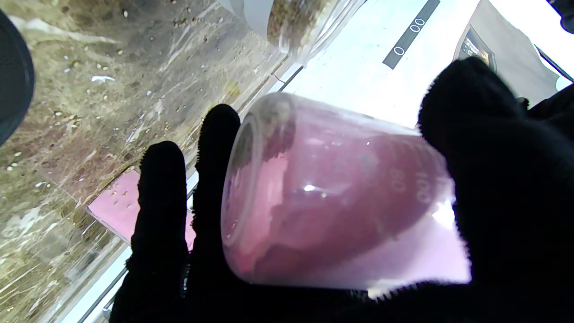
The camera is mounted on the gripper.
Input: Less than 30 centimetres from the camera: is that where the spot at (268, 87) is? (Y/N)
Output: N.
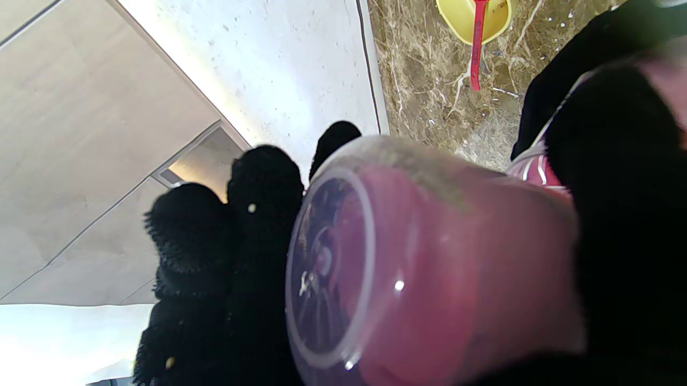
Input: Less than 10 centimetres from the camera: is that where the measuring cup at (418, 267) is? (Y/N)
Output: Y.
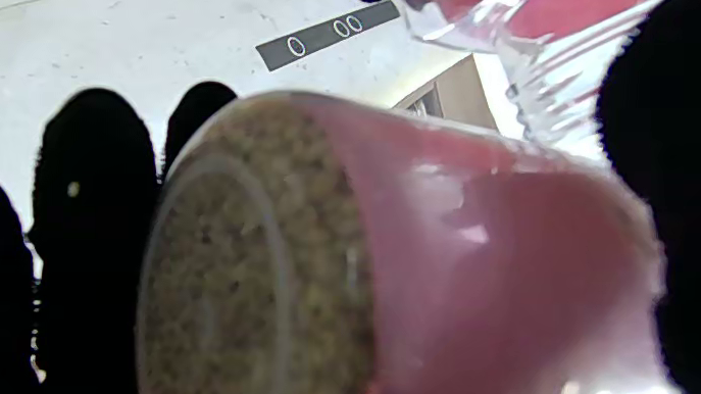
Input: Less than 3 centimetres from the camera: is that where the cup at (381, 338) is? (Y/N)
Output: N.
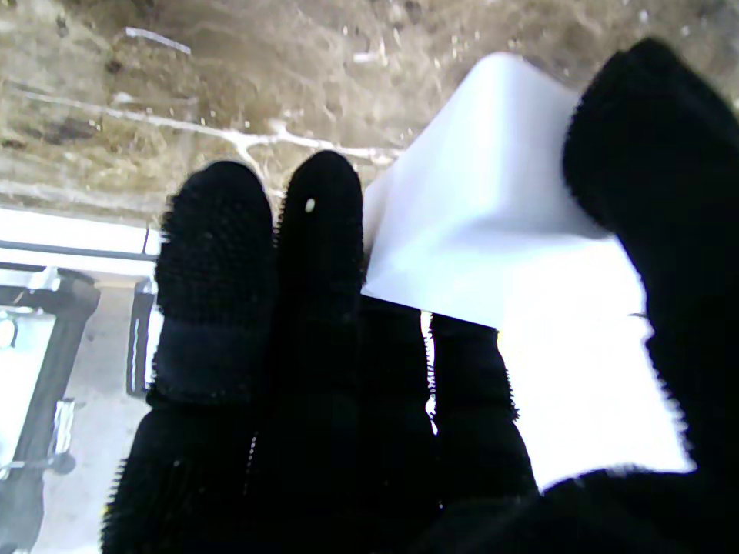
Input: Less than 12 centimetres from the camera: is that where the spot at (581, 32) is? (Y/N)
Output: N.
